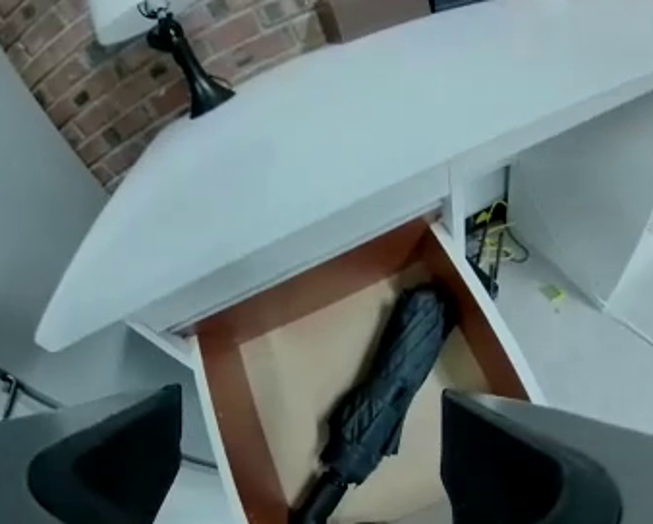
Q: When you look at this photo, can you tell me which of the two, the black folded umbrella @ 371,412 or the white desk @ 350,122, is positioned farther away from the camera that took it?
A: black folded umbrella
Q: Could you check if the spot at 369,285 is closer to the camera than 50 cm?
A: Yes
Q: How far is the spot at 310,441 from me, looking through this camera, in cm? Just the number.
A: 31.2
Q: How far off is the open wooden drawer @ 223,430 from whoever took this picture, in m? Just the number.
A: 0.256
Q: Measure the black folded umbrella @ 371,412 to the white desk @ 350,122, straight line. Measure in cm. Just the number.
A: 26.4
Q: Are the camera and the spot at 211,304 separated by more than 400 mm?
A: No
